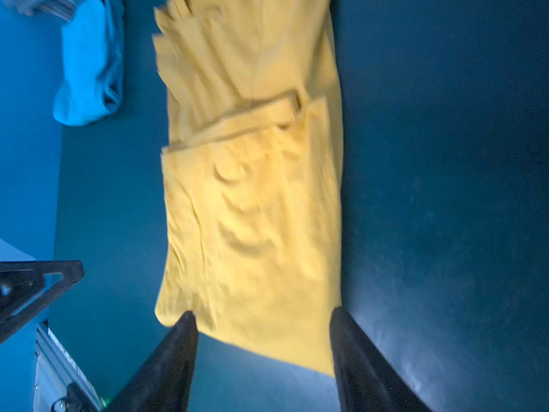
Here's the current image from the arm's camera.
- measured distance the surface at (503, 301) to the surface at (497, 262): 2.4 centimeters.
- the surface at (431, 134) camera range: 17.7 centimeters.
- d(the surface at (494, 290), the surface at (367, 127)): 13.4 centimeters.
- sensor-to-surface at (497, 262) distance: 16.4 centimeters.
- the surface at (494, 290) observed depth: 16.5 centimeters.
- sensor-to-surface at (503, 301) distance: 16.3 centimeters.
